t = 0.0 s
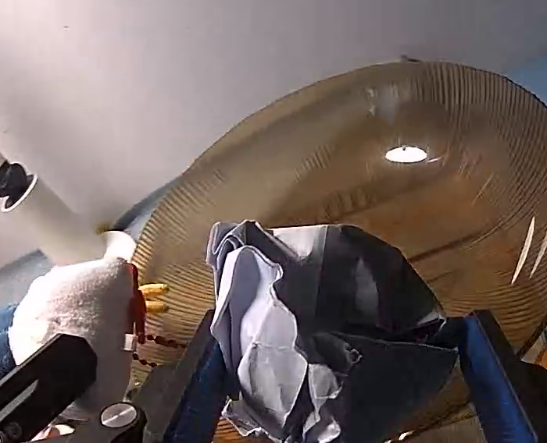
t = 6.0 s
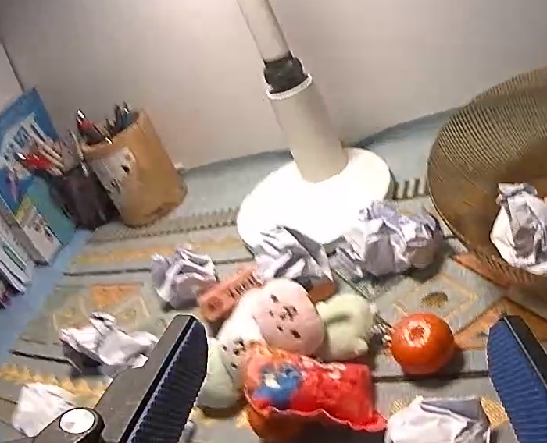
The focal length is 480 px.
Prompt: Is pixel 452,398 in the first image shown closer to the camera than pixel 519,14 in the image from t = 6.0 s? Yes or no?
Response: yes

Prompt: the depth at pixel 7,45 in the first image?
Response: 36.1 centimetres

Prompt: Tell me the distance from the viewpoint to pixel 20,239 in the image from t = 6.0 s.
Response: 62.2 centimetres

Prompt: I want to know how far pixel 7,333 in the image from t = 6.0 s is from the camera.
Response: 54.3 centimetres

